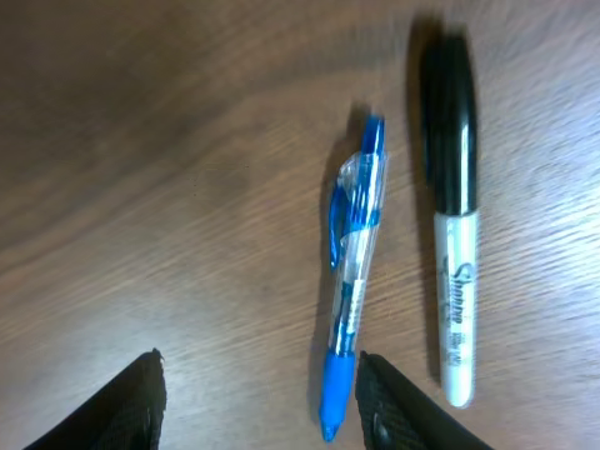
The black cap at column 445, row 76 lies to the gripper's right.
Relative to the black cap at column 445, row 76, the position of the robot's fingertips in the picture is lower.
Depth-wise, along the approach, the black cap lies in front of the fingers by 4.3 centimeters.
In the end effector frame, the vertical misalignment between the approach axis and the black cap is 6.2 centimeters up.
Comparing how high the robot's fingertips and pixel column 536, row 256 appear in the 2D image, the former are lower.
